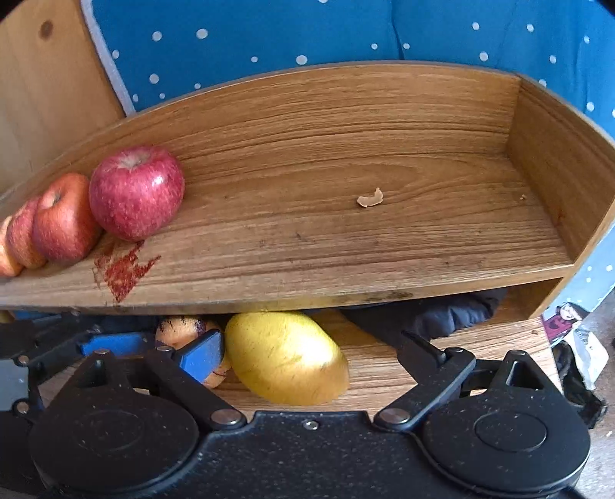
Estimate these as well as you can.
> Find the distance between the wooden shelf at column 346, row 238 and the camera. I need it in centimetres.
Its depth is about 15 centimetres.
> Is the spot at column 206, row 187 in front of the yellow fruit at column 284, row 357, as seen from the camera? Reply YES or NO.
NO
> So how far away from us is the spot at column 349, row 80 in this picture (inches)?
It's about 6 inches away.
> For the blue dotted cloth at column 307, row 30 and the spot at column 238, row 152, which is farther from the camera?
Probably the spot at column 238, row 152.
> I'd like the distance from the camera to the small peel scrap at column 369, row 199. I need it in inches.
It's about 6 inches away.
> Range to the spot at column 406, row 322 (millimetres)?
The camera is 161 millimetres from the spot at column 406, row 322.
